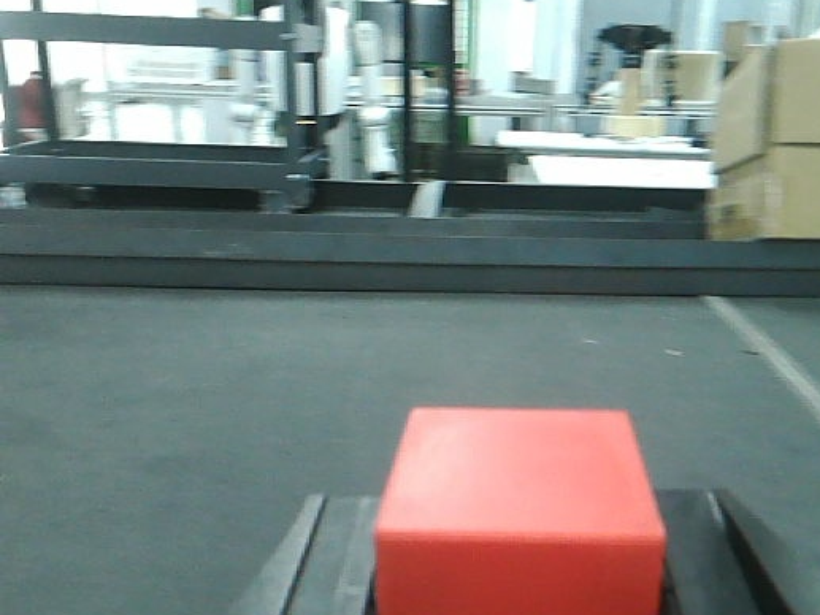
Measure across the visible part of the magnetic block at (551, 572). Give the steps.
Physical size ≈ 3.3 cm
Edges: (376, 572), (665, 572)
Size in the image = 665 - 376 = 289 px
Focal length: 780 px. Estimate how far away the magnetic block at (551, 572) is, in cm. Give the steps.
Distance from the camera = focal length × physical size / size in the image = 780 × 3.3 / 289 = 8.9 cm
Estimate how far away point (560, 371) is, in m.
0.83
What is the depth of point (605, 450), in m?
0.10
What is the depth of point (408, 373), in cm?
81.9
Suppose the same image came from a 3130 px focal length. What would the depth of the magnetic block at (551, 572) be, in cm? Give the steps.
Distance from the camera = focal length × physical size / size in the image = 3130 × 3.3 / 289 = 35.7 cm
